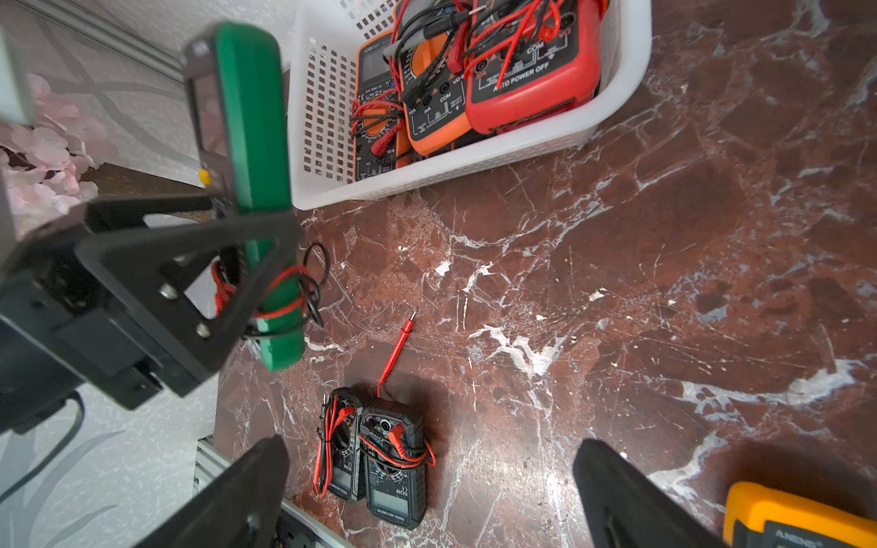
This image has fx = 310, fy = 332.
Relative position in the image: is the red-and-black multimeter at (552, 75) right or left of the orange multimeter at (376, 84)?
right
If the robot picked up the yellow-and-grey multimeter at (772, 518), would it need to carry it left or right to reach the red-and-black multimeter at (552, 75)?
left
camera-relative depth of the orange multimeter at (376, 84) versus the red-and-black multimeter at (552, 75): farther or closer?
farther
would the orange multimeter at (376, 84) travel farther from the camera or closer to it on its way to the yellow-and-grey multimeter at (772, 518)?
closer
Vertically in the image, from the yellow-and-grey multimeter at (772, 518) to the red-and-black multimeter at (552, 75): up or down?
up
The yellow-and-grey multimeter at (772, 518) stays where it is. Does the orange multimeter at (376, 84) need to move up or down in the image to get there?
down
